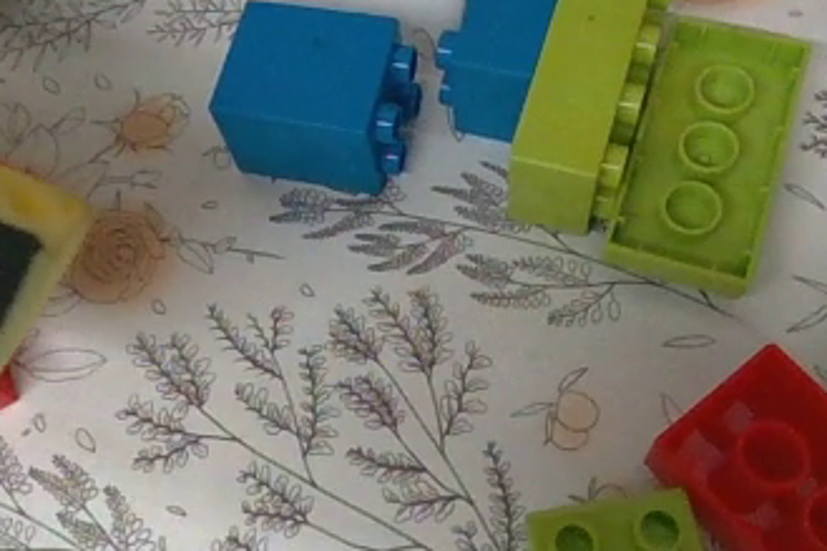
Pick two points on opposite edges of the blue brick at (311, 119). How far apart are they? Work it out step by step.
Actual size ≈ 4.1 cm
Edge pixels: (301, 179), (331, 11)
Apparent size = sqrt((331 - 301)^2 + (179 - 11)^2) = 171 px
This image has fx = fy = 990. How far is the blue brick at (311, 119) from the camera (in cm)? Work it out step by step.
Distance from the camera = focal length * actual size / apparent size = 990 * 4.1 / 171 = 23.7 cm
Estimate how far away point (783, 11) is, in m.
0.246
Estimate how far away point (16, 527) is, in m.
0.231
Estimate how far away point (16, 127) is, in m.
0.277
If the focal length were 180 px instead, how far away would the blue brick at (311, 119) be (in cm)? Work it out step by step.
Distance from the camera = focal length * actual size / apparent size = 180 * 4.1 / 171 = 4.3 cm
